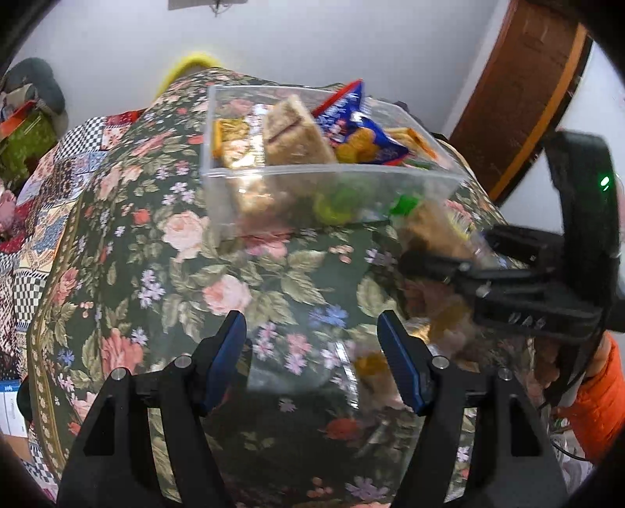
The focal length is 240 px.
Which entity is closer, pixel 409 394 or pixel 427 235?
pixel 409 394

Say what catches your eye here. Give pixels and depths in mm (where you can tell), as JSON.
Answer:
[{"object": "blue snack bag", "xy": [359, 129], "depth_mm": 188}, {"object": "floral tablecloth", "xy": [156, 274], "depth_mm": 156}, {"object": "pale cake block", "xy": [293, 133], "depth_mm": 141}, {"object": "clear plastic bin", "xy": [332, 176]}]

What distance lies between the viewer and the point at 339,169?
15.6 cm

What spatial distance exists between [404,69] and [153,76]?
161.6 centimetres

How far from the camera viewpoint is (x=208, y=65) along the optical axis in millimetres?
911

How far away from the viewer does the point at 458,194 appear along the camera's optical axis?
318 millimetres

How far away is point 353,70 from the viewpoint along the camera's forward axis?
3.982 feet

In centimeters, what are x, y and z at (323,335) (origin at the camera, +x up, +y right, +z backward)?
(-5.6, 0.7, -15.7)

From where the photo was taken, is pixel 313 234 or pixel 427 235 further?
pixel 313 234

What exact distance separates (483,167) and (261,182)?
2139 mm

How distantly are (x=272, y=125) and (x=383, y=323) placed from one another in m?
0.151

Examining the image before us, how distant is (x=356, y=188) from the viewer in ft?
0.589

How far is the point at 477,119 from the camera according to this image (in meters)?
1.470

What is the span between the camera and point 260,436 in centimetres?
11.2

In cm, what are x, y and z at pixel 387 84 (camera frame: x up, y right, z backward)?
(120.1, 52.9, -135.4)

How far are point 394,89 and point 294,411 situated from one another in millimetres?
1923

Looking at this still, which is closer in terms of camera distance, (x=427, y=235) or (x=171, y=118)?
(x=427, y=235)

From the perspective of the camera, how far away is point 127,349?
12.2cm
